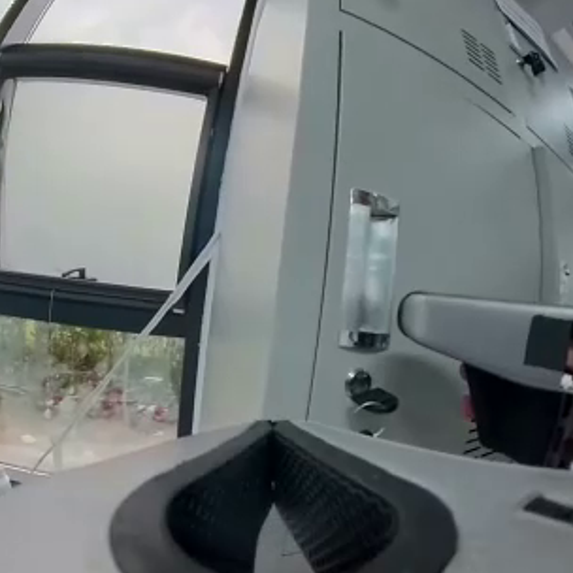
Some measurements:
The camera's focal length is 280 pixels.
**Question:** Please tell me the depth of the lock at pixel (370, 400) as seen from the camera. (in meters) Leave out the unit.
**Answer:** 0.164

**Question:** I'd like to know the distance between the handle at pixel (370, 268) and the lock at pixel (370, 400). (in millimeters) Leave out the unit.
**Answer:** 85

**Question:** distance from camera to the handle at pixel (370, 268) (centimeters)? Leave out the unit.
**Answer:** 18.3

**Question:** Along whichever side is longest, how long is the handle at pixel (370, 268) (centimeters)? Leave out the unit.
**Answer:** 10.4

